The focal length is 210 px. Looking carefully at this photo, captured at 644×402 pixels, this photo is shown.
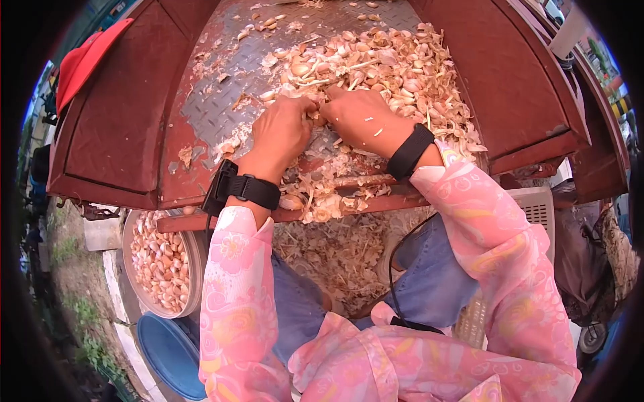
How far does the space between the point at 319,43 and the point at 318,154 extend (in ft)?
0.874

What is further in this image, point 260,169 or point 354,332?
point 354,332

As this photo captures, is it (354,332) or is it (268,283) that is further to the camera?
(354,332)

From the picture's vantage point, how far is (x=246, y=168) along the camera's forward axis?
20.5 centimetres

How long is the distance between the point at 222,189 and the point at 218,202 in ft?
0.053

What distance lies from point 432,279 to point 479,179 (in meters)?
0.184

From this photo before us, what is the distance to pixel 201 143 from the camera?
0.999 feet

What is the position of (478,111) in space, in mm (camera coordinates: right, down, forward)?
(274, -174, 281)

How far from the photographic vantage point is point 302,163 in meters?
0.298

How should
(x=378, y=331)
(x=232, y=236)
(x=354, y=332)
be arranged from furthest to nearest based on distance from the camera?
(x=354, y=332) > (x=378, y=331) > (x=232, y=236)

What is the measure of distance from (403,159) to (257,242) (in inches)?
6.70

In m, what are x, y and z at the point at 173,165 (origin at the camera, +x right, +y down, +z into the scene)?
(-0.287, -0.073, 0.295)

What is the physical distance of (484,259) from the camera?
0.615ft

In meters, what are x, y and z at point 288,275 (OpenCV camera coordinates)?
(-0.084, 0.141, 0.393)

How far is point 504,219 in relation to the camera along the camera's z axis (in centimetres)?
16.2

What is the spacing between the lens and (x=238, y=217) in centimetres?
18.7

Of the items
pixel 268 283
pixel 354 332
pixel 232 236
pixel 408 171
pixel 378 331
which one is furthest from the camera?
pixel 354 332

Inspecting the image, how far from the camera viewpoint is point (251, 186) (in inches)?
7.59

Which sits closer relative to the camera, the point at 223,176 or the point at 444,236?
the point at 223,176

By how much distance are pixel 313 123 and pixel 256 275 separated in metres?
0.229

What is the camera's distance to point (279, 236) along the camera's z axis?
0.708m

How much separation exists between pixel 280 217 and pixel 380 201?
0.152 m

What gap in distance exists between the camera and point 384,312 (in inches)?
13.54
